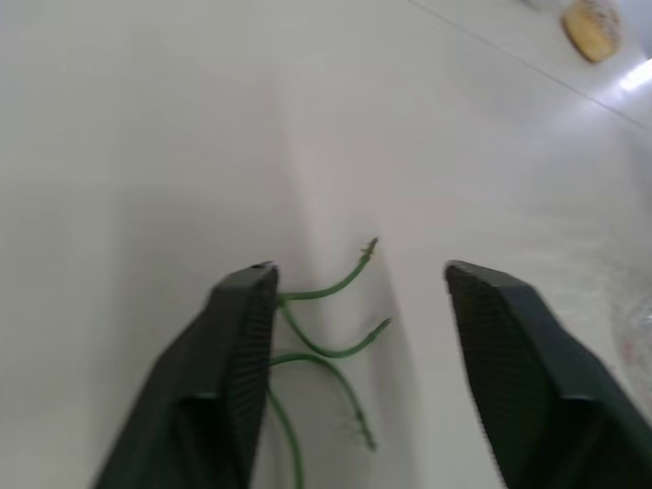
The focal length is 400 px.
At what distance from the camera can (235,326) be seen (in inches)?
2.61

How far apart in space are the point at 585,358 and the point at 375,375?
2.77 inches

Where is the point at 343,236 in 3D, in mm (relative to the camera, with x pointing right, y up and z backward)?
(6, 2, -139)

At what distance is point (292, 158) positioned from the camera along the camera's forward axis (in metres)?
0.142

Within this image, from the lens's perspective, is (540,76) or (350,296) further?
(540,76)

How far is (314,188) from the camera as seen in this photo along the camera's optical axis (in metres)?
0.141

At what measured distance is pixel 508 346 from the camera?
0.222 ft

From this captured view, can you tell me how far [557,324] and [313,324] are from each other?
69 mm

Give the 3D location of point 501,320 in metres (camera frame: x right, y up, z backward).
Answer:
(0.031, -0.014, -0.071)

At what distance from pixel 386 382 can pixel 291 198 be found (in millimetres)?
67

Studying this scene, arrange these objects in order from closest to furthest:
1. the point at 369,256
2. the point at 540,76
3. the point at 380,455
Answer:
1. the point at 380,455
2. the point at 369,256
3. the point at 540,76

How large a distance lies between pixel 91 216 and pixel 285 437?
0.074m

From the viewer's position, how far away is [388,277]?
0.141 metres

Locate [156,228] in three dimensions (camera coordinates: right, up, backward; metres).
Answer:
(-0.045, 0.004, -0.105)

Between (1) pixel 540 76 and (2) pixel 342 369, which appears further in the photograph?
(1) pixel 540 76

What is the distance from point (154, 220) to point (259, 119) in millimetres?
56

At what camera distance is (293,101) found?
153 millimetres

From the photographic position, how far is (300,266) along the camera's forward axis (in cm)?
12.6

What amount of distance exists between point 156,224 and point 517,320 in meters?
0.089

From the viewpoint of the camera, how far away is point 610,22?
0.433m

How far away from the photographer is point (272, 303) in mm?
95

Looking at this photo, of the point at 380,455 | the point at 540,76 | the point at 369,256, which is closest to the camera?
the point at 380,455
